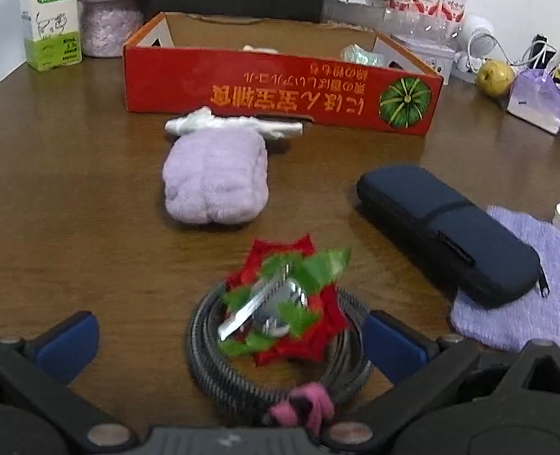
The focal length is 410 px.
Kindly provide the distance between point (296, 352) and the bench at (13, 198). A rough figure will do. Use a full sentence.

A straight line from point (296, 352) to the bench at (13, 198) would be 23 cm long.

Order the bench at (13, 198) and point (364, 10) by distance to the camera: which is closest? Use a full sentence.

For the bench at (13, 198) versus point (364, 10), closer to the camera is the bench at (13, 198).

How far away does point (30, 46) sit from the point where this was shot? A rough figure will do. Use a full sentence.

The z-distance from the camera to point (30, 46) is 48 cm.

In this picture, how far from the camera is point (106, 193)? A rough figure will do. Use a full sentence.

In this image, the depth of point (106, 193) is roughly 28 cm.

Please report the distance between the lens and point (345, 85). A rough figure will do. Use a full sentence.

The depth of point (345, 85) is 39 cm.

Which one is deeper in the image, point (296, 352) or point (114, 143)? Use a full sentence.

Looking at point (114, 143) and point (296, 352), the one further back is point (114, 143).

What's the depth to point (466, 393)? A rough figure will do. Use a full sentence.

Point (466, 393) lies at roughly 9 cm from the camera.

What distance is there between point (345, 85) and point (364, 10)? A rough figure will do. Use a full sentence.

A string stretched from point (345, 85) to point (364, 10) would measure 28 cm.

